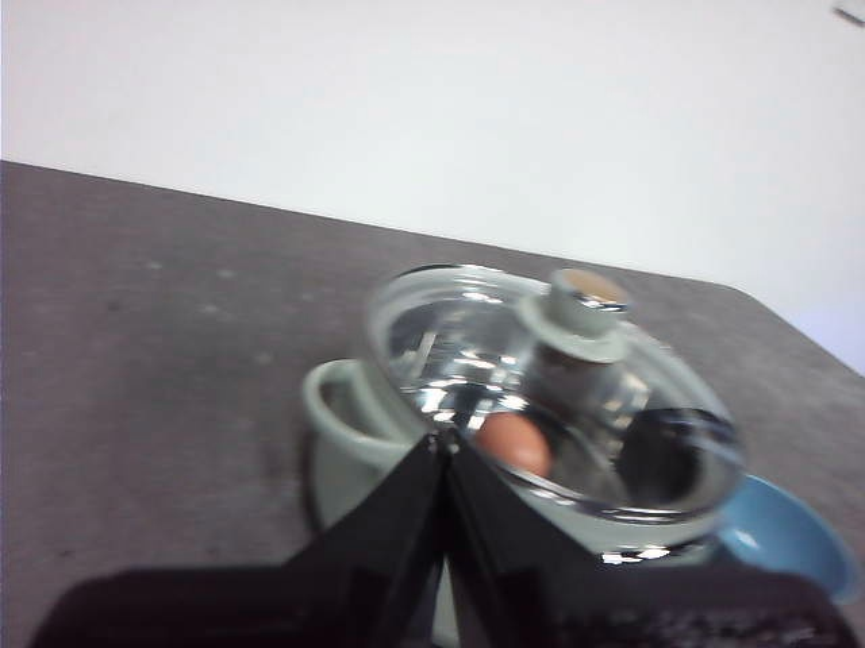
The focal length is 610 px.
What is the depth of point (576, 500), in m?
0.271
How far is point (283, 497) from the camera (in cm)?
39.7
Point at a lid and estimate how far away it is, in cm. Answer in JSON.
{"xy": [476, 343], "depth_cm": 46.3}
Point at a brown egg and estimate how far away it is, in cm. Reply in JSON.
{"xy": [506, 435], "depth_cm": 38.9}
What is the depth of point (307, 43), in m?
0.718
